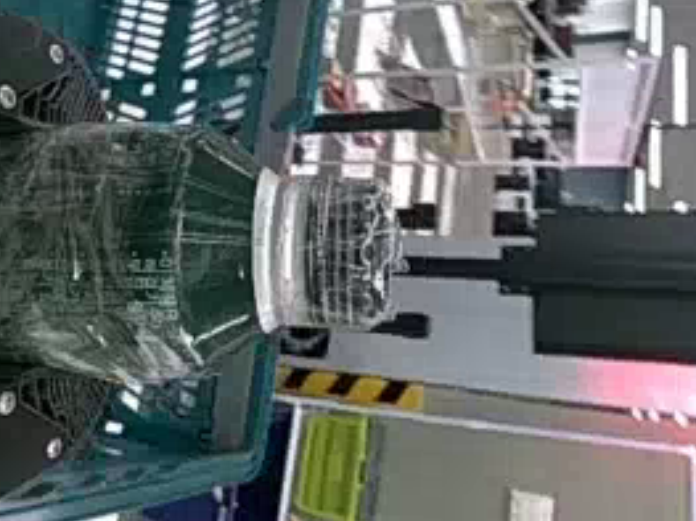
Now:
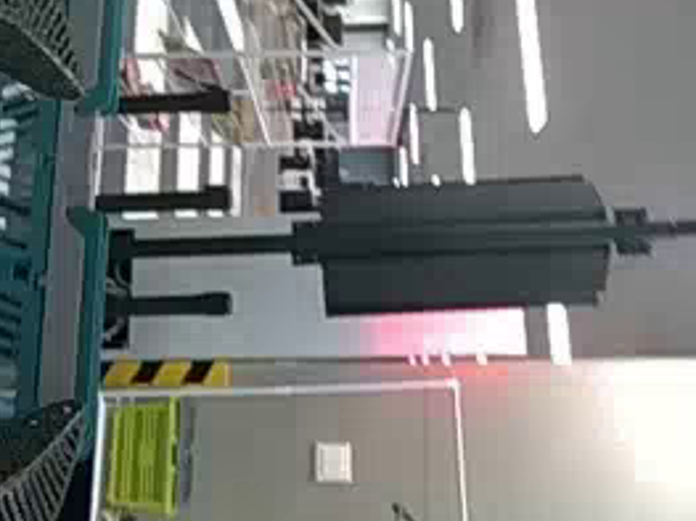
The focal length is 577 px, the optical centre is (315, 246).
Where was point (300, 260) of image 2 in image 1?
[508, 289]
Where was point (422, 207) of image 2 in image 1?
[660, 238]
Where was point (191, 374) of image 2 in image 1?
[385, 393]
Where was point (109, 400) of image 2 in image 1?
[305, 407]
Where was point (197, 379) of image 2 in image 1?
[390, 400]
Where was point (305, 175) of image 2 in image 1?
[522, 196]
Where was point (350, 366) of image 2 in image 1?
[559, 409]
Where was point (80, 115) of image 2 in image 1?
[276, 131]
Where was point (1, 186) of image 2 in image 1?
hidden
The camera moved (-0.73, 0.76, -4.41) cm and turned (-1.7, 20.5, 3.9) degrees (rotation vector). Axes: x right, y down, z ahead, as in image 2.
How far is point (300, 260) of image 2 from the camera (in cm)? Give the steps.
Match in image 1: (508, 289)
Lens distortion: small
With the camera's turn undone = (508, 289) rotated by (1.7, -20.5, -3.9) degrees = (297, 264)
Disparity in y = 264 - 260 = 4 px, too small to triangulate
Depth ≈ 138.5 cm
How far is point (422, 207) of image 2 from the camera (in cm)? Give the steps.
Match in image 1: (660, 238)
Lens distortion: small
With the camera's turn undone = (660, 238) rotated by (1.7, -20.5, -3.9) degrees = (419, 209)
Disparity in x = 419 - 422 = -3 px, too small to triangulate
Depth ≈ 144.0 cm
